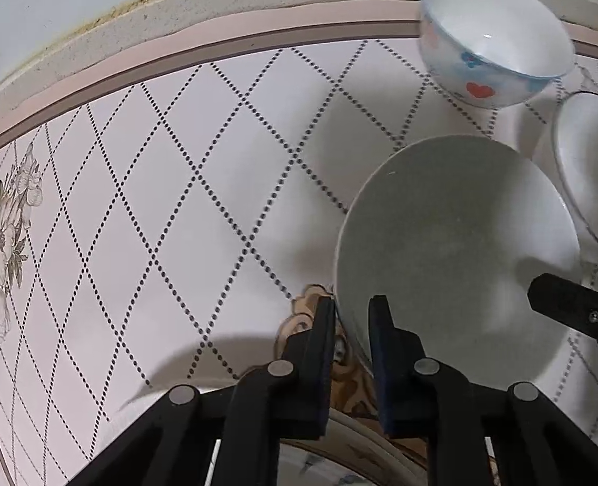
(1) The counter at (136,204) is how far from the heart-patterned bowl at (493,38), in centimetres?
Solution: Approx. 34cm.
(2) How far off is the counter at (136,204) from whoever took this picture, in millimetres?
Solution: Approx. 237mm.
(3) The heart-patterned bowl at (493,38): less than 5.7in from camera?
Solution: No.
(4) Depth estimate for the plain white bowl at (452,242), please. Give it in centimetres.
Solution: Approx. 15cm.
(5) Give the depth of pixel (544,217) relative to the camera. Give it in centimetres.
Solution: Approx. 13cm.
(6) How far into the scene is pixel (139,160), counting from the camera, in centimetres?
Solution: Approx. 24cm.
